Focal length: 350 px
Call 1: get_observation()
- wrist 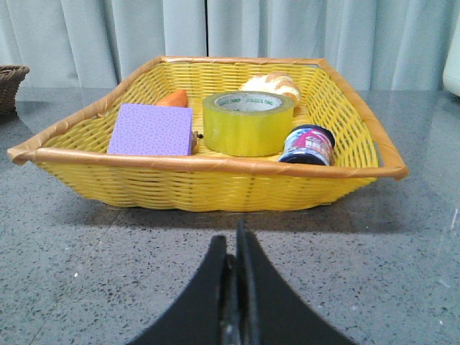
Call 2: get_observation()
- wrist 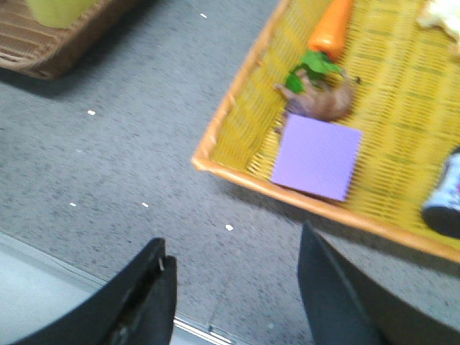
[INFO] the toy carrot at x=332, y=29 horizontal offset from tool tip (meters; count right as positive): 0.116
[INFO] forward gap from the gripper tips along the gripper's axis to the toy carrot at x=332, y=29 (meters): 0.344
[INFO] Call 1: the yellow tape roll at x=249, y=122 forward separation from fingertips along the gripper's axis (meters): 0.279
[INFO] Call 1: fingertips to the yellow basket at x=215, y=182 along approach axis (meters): 0.143
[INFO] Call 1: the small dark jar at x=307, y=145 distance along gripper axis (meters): 0.191
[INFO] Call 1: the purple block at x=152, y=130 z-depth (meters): 0.283
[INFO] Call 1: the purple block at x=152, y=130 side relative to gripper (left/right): left
